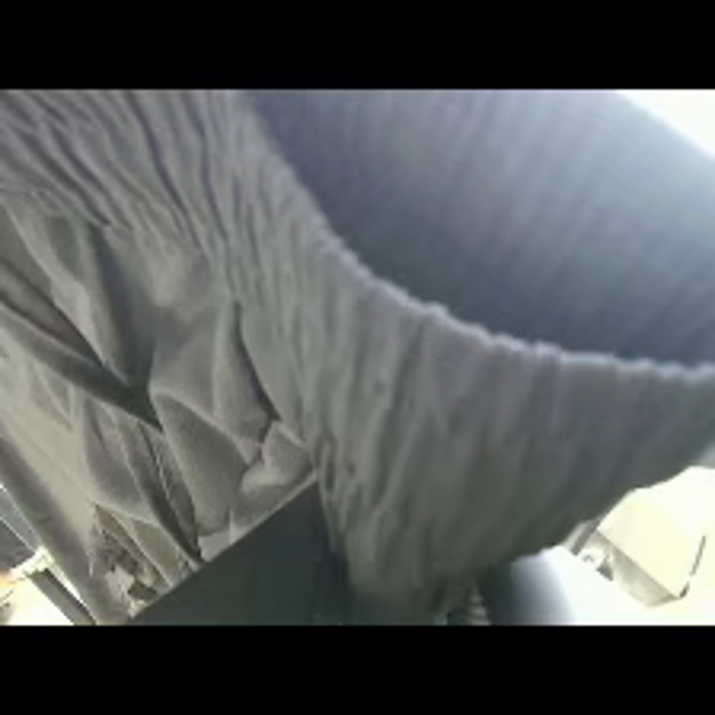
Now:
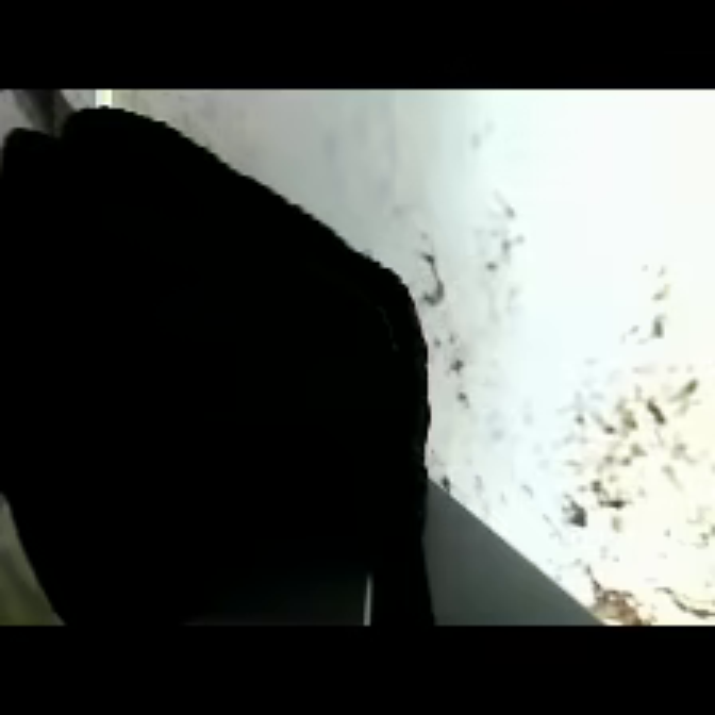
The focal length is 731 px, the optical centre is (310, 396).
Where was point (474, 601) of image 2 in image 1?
on the gripper
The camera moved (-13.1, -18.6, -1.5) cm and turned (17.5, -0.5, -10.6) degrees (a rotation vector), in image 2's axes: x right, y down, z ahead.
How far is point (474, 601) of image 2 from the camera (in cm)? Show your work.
In image 1: it moves with the camera, so can't triangulate
Depth ≈ 10.5 cm
